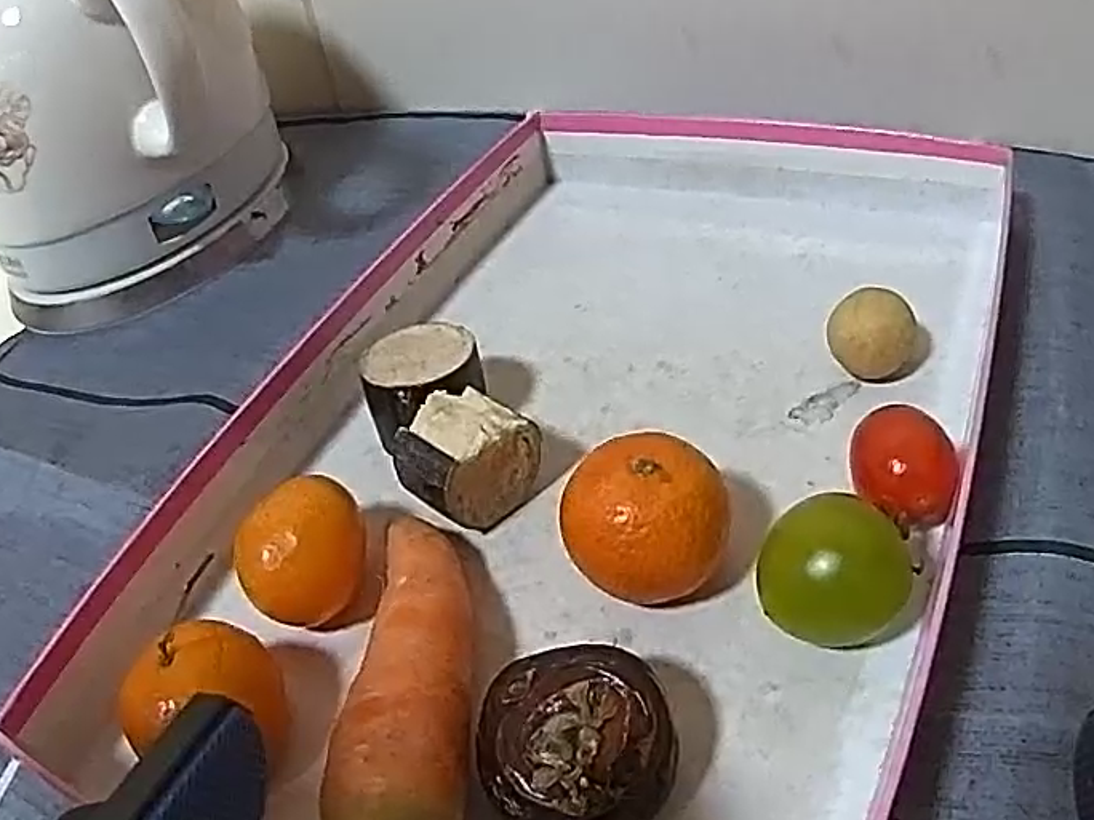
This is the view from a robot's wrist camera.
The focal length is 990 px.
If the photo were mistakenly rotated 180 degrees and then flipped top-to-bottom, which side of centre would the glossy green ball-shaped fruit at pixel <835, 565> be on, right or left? Left.
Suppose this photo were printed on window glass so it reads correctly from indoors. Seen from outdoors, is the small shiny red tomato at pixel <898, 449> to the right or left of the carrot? Left.
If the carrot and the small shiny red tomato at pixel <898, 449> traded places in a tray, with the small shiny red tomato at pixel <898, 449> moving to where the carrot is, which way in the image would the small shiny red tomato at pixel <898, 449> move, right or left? Left.
